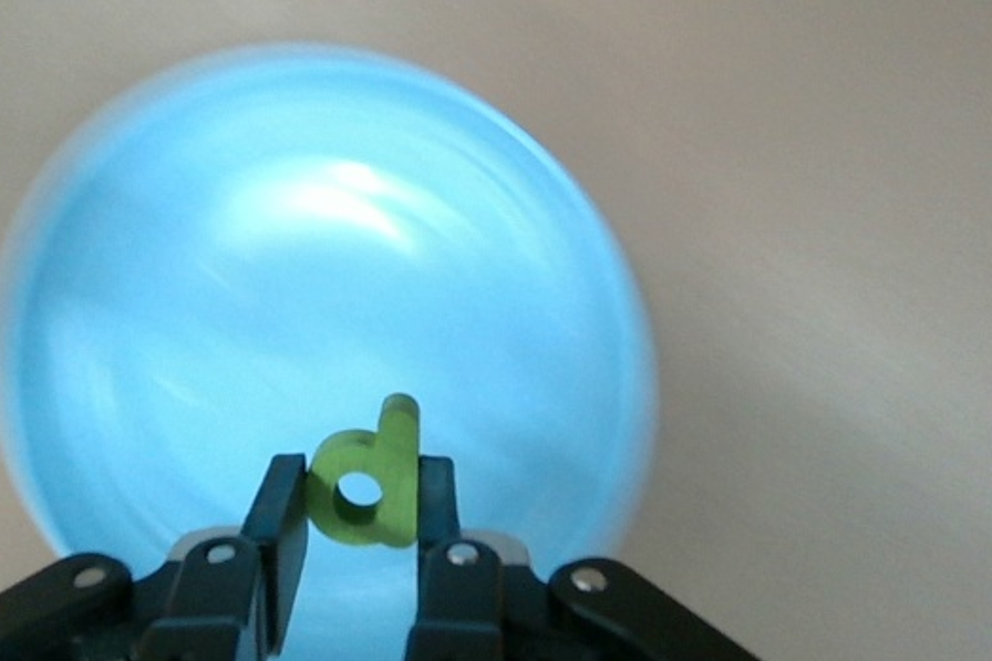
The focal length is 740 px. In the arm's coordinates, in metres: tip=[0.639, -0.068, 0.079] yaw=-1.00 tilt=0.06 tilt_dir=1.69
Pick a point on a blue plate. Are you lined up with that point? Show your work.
Blue plate: pixel (307, 300)
Where the gripper would land: (370, 484)
Error right in the picture ~ -0.026 m
Error up in the picture ~ 0.041 m
Picture right, in the arm's axes = (cos(yaw), sin(yaw)) = (cos(-1.00), sin(-1.00)) = (0.540, -0.841)
Picture up, in the arm's axes = (-sin(yaw), cos(yaw)) = (0.841, 0.540)
Move = error right * picture right + error up * picture up = -0.026 * (0.540, -0.841) + 0.041 * (0.841, 0.540) = (0.020, 0.044) m
Target = tip + move = (0.639, -0.068) + (0.020, 0.044) = (0.659, -0.024) m
Distance to move = sqrt(0.020**2 + 0.044**2) = 0.048 m
Lined up (within 0.02 m)? 0.048 >= 0.02, so no
